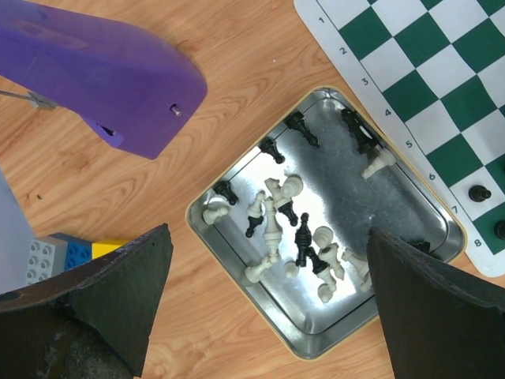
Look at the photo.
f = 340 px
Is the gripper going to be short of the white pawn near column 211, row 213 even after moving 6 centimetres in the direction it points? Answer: yes
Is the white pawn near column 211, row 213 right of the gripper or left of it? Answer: left
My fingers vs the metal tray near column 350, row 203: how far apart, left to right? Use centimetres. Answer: 7.8 centimetres right
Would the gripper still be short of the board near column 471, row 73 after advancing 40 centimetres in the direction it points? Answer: no
